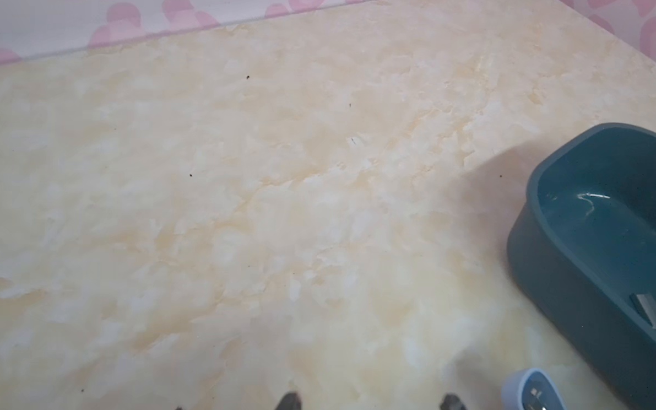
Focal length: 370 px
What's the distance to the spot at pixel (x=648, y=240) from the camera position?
Estimated at 28 centimetres.

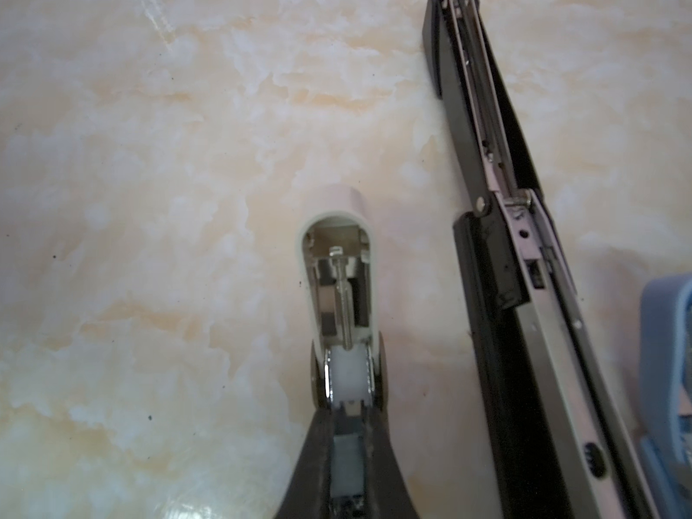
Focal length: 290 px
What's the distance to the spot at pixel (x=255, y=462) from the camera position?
Estimated at 12 centimetres.

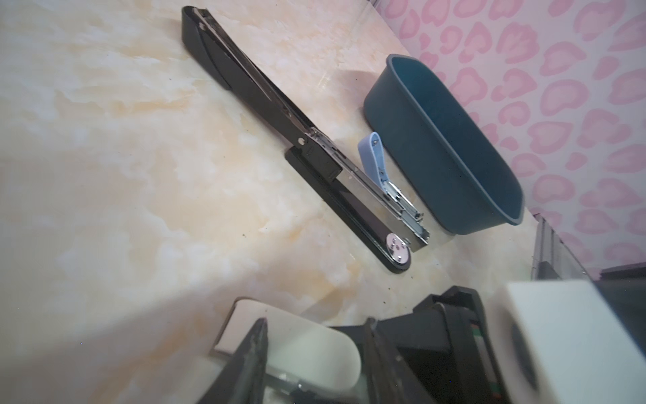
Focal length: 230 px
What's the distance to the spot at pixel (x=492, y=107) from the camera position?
Estimated at 58 centimetres.

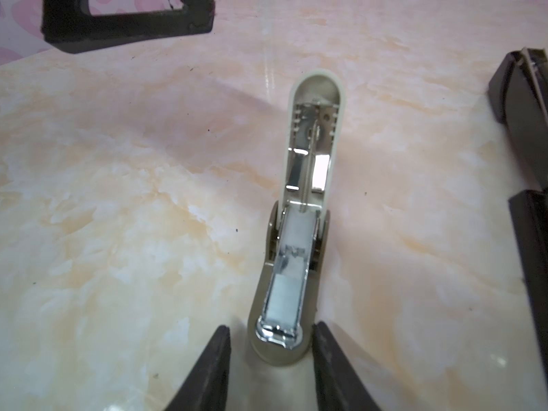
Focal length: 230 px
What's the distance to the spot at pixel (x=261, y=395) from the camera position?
Estimated at 9 centimetres.

